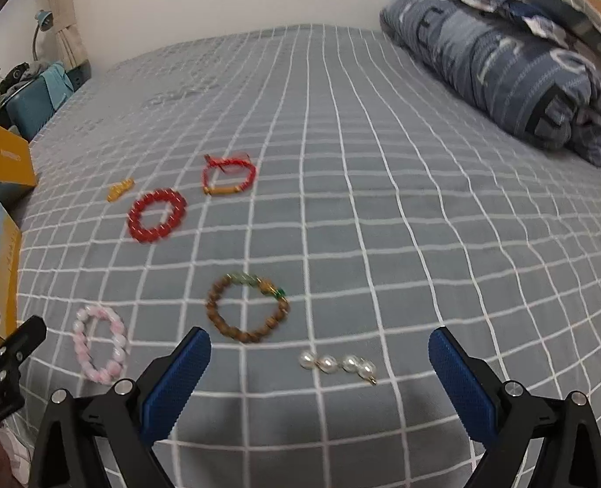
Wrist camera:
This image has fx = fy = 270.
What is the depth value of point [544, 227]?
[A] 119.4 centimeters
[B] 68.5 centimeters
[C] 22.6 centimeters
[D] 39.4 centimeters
[C] 22.6 centimeters
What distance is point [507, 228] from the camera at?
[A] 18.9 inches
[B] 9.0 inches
[B] 9.0 inches
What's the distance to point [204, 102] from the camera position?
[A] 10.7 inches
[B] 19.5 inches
[B] 19.5 inches
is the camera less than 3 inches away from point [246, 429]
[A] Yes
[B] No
[B] No
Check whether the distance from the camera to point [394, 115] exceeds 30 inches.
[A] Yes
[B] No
[B] No
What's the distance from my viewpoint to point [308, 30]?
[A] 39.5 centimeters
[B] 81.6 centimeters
[B] 81.6 centimeters
